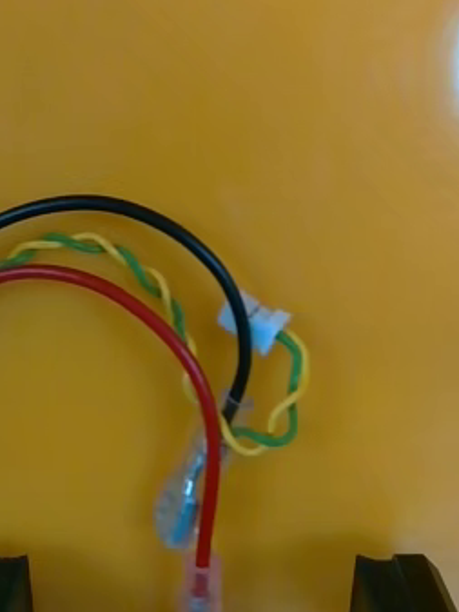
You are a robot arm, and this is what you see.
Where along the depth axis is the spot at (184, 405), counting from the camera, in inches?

Depth: 4.2 inches.

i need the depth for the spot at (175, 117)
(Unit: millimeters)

That's 96 millimeters.

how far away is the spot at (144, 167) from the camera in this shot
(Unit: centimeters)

Depth: 9.8 centimeters.

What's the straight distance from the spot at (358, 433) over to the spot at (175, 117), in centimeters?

5.3 centimeters

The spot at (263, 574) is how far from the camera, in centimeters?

About 11.3 centimeters from the camera.

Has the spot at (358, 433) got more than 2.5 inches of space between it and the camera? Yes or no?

yes

